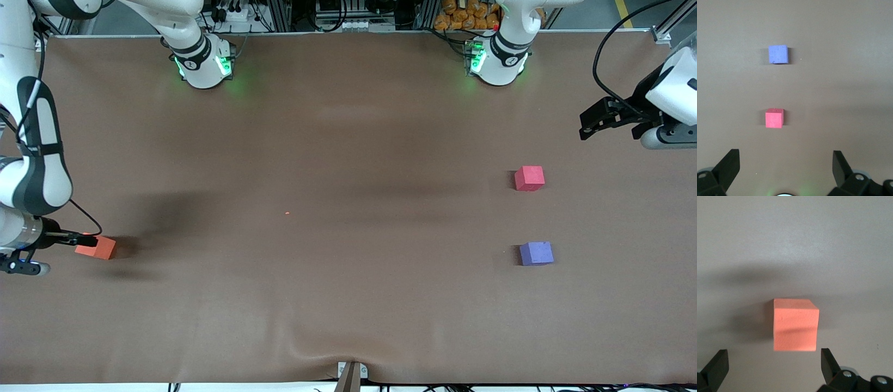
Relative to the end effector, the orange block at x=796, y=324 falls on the right.
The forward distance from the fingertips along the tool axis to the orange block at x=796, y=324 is 5 centimetres.
